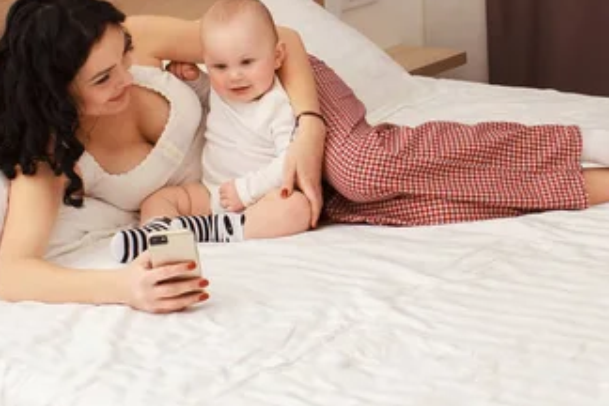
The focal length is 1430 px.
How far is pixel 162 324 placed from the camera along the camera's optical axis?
81.6 inches

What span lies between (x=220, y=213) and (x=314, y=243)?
0.64ft

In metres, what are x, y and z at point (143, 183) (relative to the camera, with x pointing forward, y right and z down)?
(2.48, -0.28, -0.03)

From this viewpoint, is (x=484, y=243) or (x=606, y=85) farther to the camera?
(x=606, y=85)

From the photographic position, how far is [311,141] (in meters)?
2.47

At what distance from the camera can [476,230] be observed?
2390 mm

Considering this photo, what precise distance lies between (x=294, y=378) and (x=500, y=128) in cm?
79

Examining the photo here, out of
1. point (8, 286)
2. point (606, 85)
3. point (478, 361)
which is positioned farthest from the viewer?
point (606, 85)

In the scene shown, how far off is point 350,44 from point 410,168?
80cm

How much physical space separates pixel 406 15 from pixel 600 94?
24.3 inches

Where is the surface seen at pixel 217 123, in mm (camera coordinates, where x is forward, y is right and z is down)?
(2564, -156, -142)

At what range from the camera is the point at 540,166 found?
2473mm

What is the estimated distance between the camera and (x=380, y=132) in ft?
8.21

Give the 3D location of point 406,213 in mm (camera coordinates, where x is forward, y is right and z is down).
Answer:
(2453, 175, 18)

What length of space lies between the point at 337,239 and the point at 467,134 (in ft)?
0.97

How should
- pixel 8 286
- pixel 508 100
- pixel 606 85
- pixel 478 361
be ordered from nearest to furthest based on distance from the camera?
pixel 478 361 < pixel 8 286 < pixel 508 100 < pixel 606 85

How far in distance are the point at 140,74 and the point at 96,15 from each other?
0.81 ft

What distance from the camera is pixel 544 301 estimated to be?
2052mm

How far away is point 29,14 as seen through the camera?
2.32 metres

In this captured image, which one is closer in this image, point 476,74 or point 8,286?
point 8,286

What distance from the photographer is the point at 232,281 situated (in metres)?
2.22

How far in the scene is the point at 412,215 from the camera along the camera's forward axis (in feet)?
8.04

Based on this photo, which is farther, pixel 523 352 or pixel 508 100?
pixel 508 100
